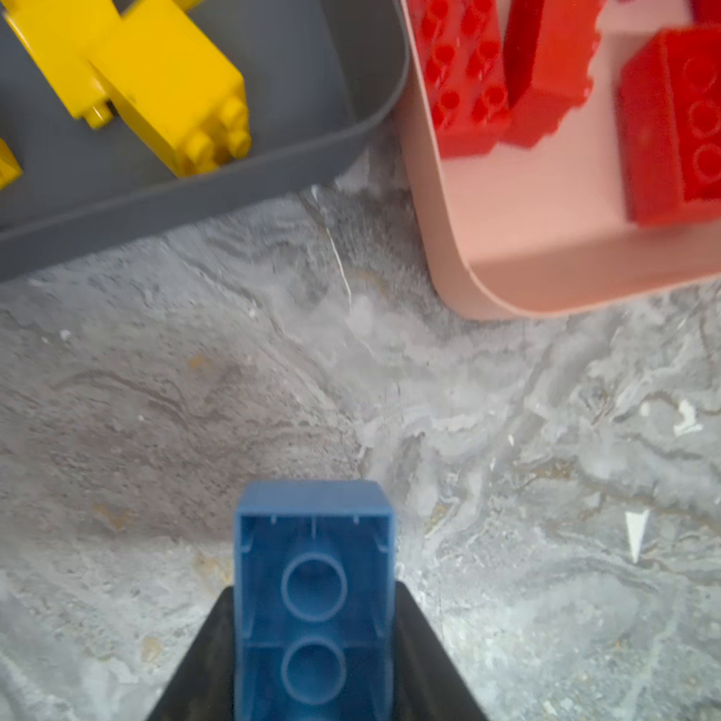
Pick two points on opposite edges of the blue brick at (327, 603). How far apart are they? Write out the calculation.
True span ~ 3.0 cm
Edges: (234, 603), (393, 603)
Span in pixels = 393 - 234 = 159 px
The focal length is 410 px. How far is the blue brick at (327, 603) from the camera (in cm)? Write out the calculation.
Depth = focal length * true span / span in pixels = 410 * 3.0 / 159 = 7.7 cm
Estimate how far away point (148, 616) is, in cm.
15.1
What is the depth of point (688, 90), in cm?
15.2
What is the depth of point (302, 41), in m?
0.166
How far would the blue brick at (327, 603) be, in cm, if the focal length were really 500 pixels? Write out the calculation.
Depth = focal length * true span / span in pixels = 500 * 3.0 / 159 = 9.4 cm
